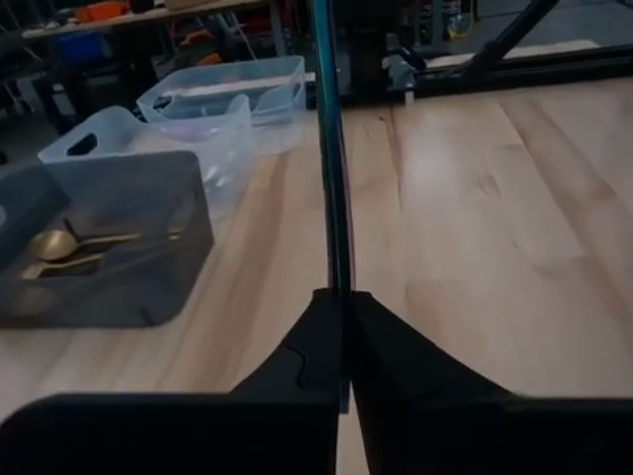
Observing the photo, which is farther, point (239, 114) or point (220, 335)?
point (239, 114)

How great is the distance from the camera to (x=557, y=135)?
0.473 m

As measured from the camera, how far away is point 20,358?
31.4cm

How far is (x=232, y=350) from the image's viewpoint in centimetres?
29.3

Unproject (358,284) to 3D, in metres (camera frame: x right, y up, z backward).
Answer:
(0.032, -0.036, -0.330)

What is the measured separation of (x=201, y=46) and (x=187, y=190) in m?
2.721

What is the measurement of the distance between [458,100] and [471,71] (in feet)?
0.169

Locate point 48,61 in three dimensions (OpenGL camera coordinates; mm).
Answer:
(-2010, 1317, -3150)

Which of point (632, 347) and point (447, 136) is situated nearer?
point (632, 347)

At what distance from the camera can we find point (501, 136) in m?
0.488

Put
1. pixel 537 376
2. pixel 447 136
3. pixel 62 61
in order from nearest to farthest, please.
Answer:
pixel 537 376 < pixel 447 136 < pixel 62 61

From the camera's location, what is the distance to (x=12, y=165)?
2.880 m

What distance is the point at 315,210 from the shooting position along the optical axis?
0.421 m

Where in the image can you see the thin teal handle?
[335, 264]

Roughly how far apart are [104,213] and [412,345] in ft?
1.420

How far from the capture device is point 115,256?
11.14 inches

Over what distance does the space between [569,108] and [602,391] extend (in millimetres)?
406

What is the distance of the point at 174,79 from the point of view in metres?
0.652
